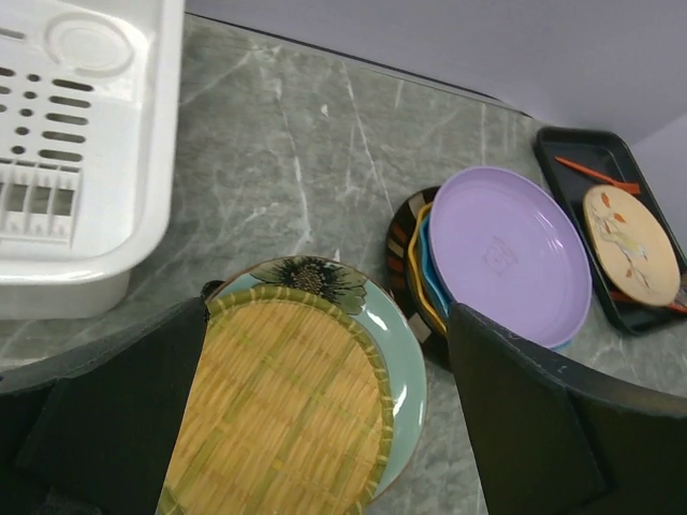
Determine whether the teal plate @ (337, 283) is within 40 centimetres of the end-effector fingertips. True or false?
Answer:
True
